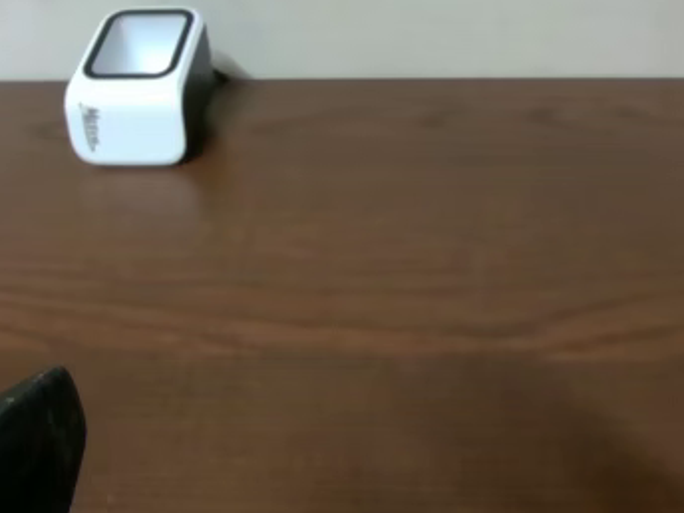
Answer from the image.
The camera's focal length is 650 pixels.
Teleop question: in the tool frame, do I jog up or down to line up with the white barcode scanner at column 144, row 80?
down
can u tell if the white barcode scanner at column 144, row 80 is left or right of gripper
left
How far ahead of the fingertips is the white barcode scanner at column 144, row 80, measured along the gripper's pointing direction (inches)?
14.3
